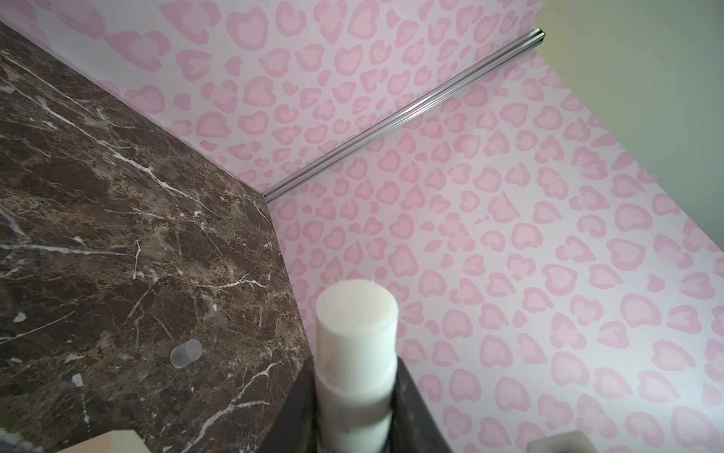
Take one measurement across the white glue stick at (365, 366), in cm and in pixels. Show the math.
True size ≈ 2.3 cm
Edge pixels: (314, 365), (396, 367)
Size in pixels = √((396 - 314)² + (367 - 365)²) = 82 px
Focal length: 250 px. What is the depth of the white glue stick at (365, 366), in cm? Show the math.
Distance from the camera = focal length · true size / size in pixels = 250 · 2.3 / 82 = 7.0 cm
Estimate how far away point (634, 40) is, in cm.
59.5
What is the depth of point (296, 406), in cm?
6.9
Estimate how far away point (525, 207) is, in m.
0.673
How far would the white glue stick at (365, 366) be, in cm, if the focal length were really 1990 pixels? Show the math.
Distance from the camera = focal length · true size / size in pixels = 1990 · 2.3 / 82 = 55.8 cm
